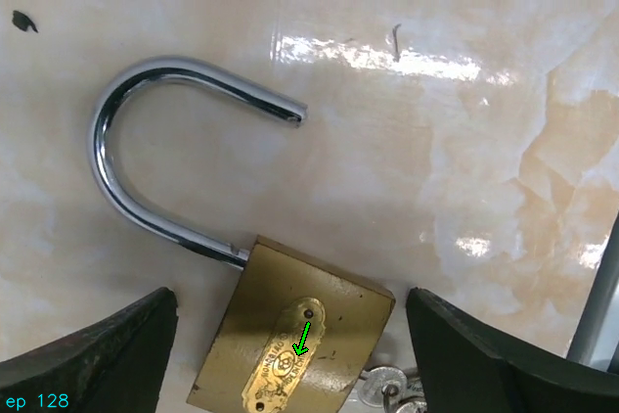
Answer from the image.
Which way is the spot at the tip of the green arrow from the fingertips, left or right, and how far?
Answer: Roughly 1 millimetre right.
